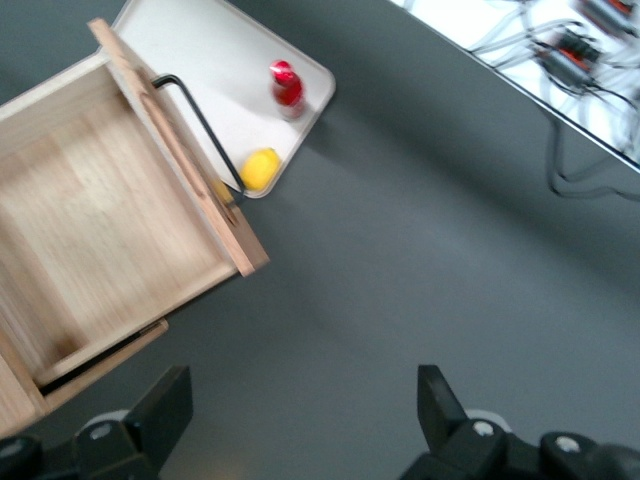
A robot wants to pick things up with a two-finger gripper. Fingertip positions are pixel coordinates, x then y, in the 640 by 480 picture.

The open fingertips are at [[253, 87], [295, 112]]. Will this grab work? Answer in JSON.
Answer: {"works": false, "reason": "misses"}

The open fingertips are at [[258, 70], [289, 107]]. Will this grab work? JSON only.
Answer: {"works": false, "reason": "slips"}

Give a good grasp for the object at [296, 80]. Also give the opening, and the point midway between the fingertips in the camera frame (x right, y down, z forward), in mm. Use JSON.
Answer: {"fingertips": [[264, 80], [306, 77]], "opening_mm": 58, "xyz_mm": [-54, -226, 536]}

